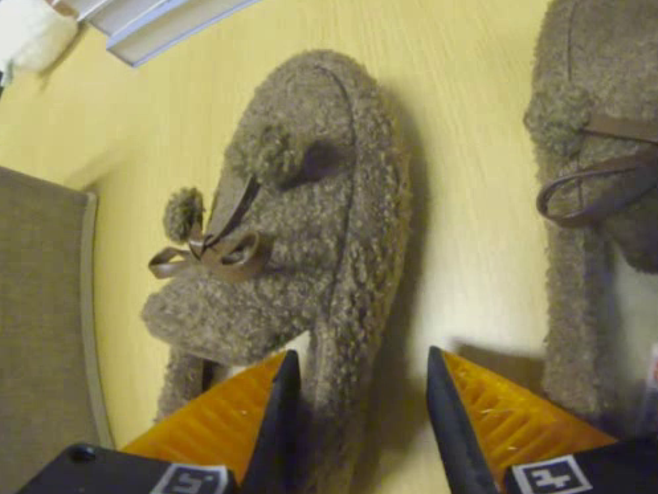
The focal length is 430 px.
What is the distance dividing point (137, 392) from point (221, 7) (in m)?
0.31

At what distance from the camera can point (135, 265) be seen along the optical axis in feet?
0.86

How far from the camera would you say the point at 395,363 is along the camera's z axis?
0.604 feet

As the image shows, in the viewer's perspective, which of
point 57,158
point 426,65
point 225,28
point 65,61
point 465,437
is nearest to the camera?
point 465,437

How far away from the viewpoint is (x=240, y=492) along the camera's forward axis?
7.4cm

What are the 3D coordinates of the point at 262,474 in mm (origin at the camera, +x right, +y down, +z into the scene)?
(-16, 58, 83)

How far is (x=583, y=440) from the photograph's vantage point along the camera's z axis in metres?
0.08

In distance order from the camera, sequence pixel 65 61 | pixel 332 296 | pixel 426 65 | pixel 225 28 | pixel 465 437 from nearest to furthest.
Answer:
pixel 465 437 → pixel 332 296 → pixel 426 65 → pixel 225 28 → pixel 65 61

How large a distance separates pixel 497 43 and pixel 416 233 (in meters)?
0.12

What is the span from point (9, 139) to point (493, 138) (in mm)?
573

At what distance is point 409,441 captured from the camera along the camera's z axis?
6.91 inches

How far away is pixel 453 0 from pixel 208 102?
16.8 centimetres

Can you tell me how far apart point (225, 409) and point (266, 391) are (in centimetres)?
1.6

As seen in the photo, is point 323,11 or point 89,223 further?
point 89,223

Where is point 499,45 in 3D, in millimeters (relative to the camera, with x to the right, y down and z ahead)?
(84, -114, 183)

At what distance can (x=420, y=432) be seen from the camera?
0.17 m

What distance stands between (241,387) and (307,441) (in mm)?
29

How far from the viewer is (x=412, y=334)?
7.20 inches

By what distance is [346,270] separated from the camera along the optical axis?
139 mm

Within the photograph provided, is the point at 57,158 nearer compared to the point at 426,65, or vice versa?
the point at 426,65

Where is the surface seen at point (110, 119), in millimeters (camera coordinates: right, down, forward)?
(-182, -112, 311)

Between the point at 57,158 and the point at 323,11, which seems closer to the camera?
the point at 323,11

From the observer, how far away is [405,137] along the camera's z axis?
198 millimetres
